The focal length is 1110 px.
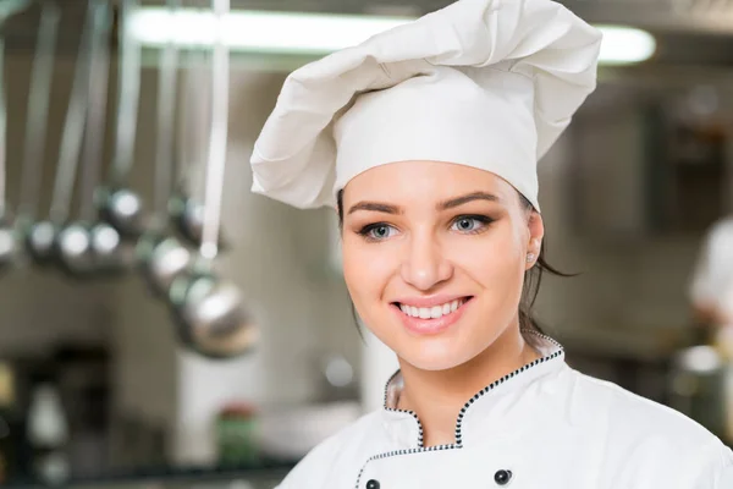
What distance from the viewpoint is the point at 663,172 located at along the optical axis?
15.2 feet

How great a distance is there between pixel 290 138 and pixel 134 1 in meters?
1.23

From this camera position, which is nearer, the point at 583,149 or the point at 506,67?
the point at 506,67

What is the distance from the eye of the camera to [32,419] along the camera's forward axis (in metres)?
3.46

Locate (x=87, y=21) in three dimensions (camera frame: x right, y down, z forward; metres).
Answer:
(-0.59, -0.48, 2.36)

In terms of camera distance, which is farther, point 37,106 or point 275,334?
point 37,106

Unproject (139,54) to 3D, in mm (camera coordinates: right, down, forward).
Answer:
(-556, -466, 2715)

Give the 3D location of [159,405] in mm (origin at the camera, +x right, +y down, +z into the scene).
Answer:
(-716, 556, 3830)

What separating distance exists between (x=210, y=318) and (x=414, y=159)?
840 mm

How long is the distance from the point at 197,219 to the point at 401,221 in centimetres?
99

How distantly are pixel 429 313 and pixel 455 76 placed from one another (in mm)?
247

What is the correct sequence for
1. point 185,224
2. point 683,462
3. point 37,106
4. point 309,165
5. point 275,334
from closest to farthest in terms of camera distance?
point 683,462 → point 309,165 → point 185,224 → point 275,334 → point 37,106

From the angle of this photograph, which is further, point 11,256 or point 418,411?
point 11,256

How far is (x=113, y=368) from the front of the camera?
475cm

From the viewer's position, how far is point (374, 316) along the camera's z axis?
3.72 ft

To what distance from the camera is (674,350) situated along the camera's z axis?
14.2 feet

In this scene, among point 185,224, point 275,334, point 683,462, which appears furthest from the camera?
point 275,334

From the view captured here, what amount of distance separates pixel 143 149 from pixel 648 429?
326 cm

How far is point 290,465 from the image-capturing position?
7.86 feet

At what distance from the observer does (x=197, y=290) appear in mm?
1893

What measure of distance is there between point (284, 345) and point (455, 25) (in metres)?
2.81

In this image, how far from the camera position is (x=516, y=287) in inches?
43.4

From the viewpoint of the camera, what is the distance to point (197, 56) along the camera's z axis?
313 centimetres
